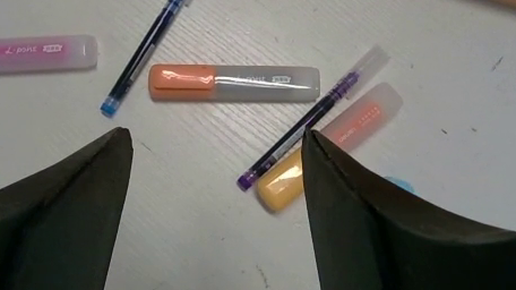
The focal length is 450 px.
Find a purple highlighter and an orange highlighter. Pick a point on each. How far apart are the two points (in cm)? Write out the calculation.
Purple highlighter: at (74, 52), depth ≈ 30.7 cm
Orange highlighter: at (281, 186), depth ≈ 28.4 cm
Offset across the image ≈ 16.6 cm
Depth offset = 30.7 − 28.4 = 2.3 cm
Distance = √(offset across the image² + depth offset²) = √(16.6² + 2.3²) = 16.8 cm
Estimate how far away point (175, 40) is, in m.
0.323
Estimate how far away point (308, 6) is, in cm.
33.3
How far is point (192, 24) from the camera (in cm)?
32.6
